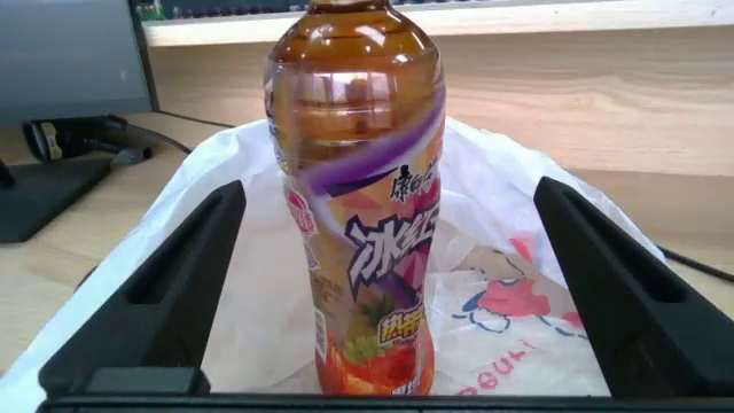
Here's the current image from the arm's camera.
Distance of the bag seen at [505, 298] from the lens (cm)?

Approximately 27.3 centimetres.

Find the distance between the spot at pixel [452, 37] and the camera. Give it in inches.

About 16.1 inches from the camera.

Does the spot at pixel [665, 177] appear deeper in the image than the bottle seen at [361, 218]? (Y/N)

Y

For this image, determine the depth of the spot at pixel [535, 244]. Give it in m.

It's roughly 0.267 metres from the lens.

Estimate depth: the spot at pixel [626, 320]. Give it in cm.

About 7.8 centimetres from the camera.

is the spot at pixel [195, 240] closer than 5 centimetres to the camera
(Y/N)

N

